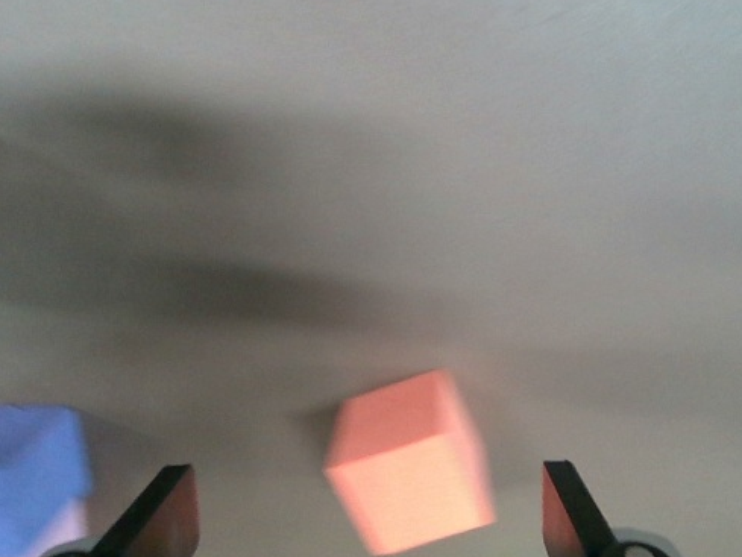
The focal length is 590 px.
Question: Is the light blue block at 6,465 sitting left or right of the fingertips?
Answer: left

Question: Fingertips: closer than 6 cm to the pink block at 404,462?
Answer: no

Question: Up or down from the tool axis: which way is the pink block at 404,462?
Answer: down

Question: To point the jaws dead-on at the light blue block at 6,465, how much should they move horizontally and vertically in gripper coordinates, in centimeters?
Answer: left: 18.9 cm, then down: 5.9 cm

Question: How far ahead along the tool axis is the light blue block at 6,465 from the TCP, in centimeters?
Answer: 12.2 cm

